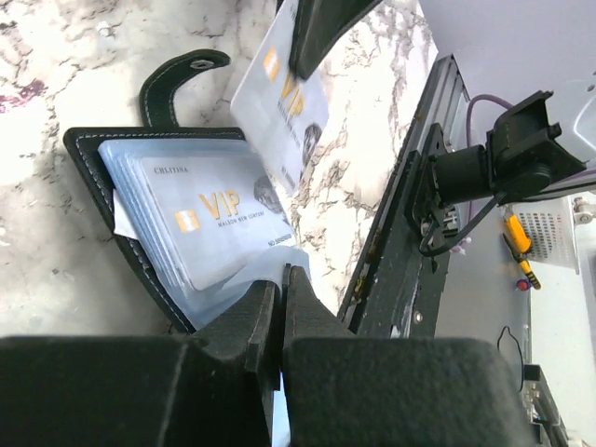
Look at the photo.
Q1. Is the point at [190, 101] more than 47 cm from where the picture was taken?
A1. No

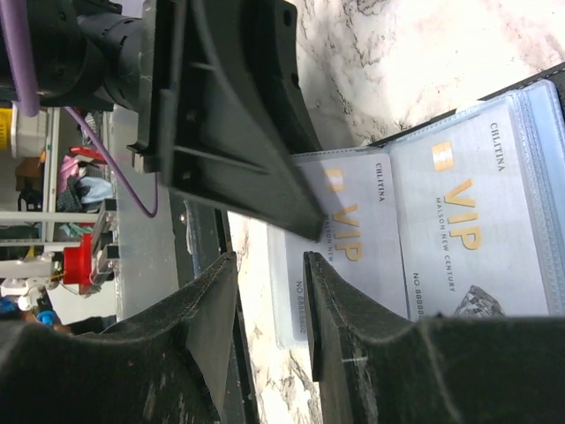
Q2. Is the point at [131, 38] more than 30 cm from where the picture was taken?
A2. No

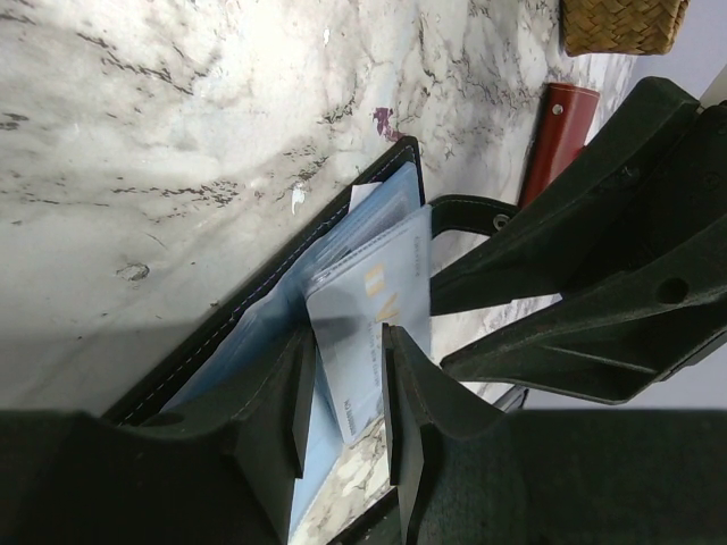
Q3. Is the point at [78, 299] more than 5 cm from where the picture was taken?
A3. Yes

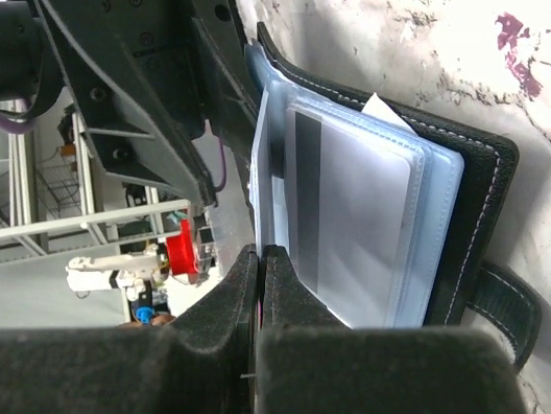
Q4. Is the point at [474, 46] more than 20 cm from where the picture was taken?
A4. No

